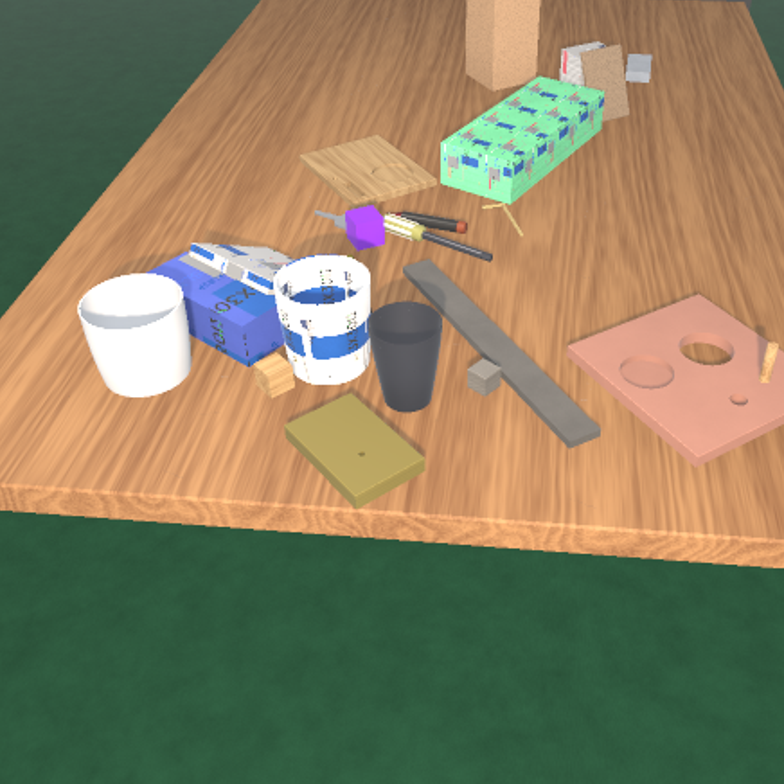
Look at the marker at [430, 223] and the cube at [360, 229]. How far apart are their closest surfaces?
2.5 cm

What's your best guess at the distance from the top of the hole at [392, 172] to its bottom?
0.4 cm

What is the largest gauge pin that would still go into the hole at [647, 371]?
4.6 cm

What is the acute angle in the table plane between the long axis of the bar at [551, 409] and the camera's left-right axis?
64 degrees

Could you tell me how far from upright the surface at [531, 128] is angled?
90 degrees

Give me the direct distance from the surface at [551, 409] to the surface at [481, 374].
6.4 cm

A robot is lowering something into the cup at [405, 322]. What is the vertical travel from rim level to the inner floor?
7.1 cm

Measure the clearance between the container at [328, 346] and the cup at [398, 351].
1.7 cm

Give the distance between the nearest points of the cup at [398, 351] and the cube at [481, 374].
2.8 cm

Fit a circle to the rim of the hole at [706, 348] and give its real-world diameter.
4.7 cm

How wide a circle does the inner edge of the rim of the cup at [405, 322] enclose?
5.7 cm

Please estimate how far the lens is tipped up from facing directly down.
50 degrees

